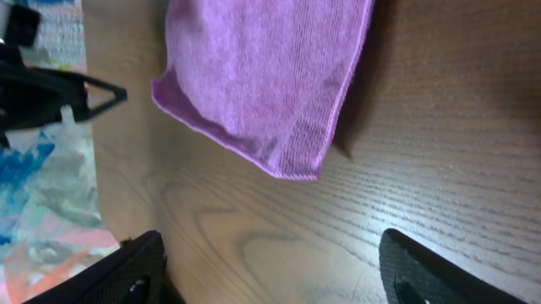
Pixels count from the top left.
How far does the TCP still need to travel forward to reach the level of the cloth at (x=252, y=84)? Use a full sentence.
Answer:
Depth-wise, along the approach, the cloth at (x=252, y=84) lies in front of the fingers by 0.170 m.
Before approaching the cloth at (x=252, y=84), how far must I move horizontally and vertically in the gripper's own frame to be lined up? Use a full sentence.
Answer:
The alignment correction needed for the cloth at (x=252, y=84) in the gripper frame is 0.015 m left and 0.024 m up.
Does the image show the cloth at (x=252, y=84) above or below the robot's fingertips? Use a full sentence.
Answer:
The cloth at (x=252, y=84) appears above the robot's fingertips in the image.
